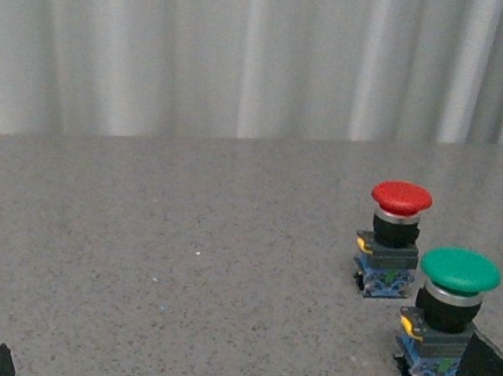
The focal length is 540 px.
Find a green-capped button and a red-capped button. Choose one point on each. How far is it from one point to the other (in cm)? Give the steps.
Green-capped button: pixel (461, 270), depth: about 27.2 cm
Red-capped button: pixel (403, 198), depth: about 34.9 cm
Difference in the image plane: about 4.3 cm
Depth difference = 34.9 - 27.2 = 7.7 cm
Distance = sqrt(difference in the image plane^2 + depth difference^2) = sqrt(4.3^2 + 7.7^2) = 8.8 cm
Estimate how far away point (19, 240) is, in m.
0.444
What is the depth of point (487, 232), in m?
0.467
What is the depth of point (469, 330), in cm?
28.4
